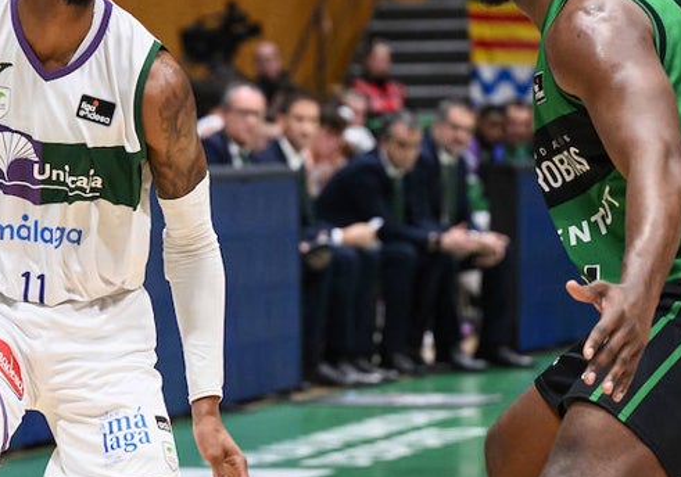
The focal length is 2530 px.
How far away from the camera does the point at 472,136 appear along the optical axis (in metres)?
18.6

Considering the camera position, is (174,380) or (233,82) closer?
(174,380)

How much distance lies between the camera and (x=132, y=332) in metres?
6.06

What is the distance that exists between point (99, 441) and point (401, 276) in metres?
10.5

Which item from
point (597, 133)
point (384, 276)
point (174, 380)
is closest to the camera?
point (597, 133)

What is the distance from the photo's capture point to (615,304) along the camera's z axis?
14.7 ft

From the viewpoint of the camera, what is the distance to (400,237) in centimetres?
1622

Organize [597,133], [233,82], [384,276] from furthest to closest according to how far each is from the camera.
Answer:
[233,82], [384,276], [597,133]

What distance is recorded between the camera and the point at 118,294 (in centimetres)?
607

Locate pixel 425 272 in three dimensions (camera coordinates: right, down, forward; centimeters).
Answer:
(55, 22, 1657)

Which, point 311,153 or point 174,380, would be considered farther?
point 311,153

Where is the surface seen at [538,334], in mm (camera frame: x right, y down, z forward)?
(1413, 689, 18099)

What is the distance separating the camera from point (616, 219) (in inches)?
200

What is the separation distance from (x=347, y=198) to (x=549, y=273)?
2617mm

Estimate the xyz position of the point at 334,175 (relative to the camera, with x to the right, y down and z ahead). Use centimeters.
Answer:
(-4, -40, 1603)

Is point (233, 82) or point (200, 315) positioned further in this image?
point (233, 82)

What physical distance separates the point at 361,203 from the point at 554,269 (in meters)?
2.59

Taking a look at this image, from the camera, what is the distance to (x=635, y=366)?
14.8ft

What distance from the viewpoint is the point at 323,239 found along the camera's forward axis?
612 inches

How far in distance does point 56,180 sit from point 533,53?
13.6 metres

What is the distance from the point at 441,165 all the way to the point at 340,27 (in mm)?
10709

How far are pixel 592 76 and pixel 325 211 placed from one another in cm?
1125

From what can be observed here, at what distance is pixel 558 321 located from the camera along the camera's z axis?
1842cm
